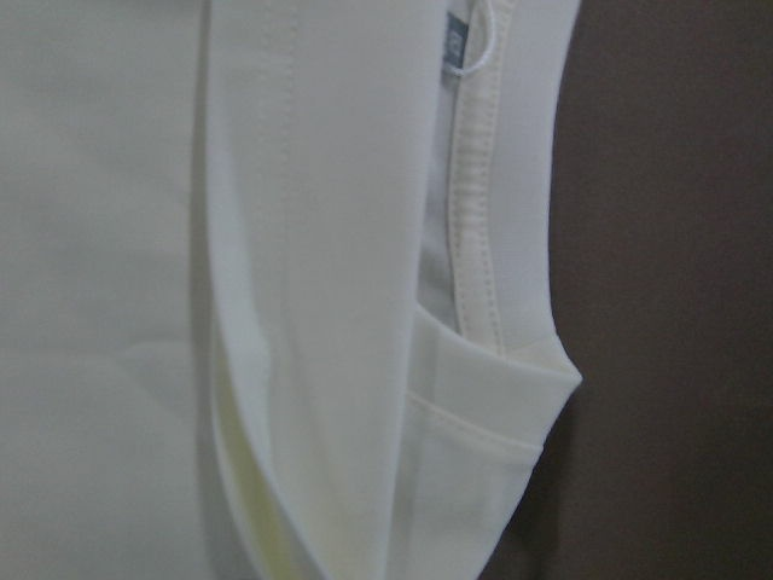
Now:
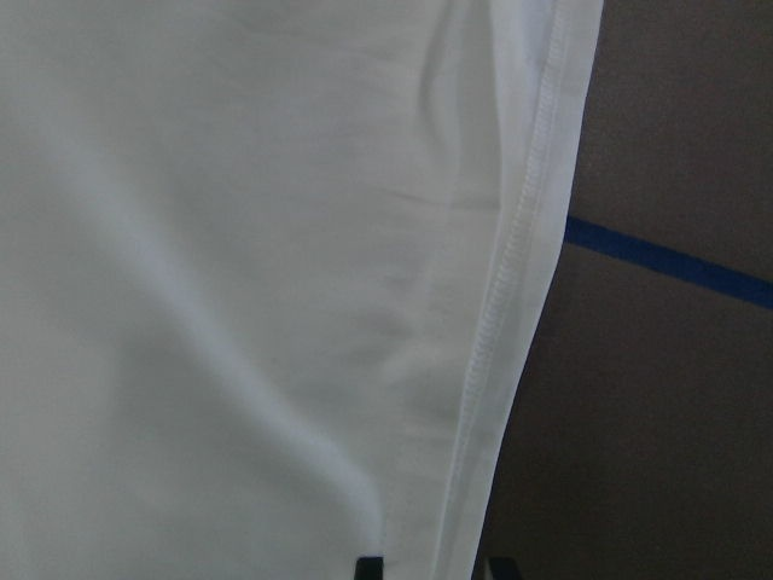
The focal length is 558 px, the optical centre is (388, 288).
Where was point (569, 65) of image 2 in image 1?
out of view
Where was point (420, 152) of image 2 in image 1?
out of view
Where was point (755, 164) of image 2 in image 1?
out of view
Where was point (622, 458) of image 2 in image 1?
out of view
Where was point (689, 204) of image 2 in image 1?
out of view
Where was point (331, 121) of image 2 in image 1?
out of view
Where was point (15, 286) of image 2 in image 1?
out of view
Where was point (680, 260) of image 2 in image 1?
out of view
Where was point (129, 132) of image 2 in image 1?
out of view
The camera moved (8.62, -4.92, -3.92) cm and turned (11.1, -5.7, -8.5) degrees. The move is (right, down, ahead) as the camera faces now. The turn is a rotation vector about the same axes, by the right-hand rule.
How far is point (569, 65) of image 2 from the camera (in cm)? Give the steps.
In image 1: out of view, so can't triangulate
Depth by eye ~ 21.7 cm
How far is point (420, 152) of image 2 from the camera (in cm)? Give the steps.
In image 1: out of view, so can't triangulate
Depth by eye ~ 20.5 cm
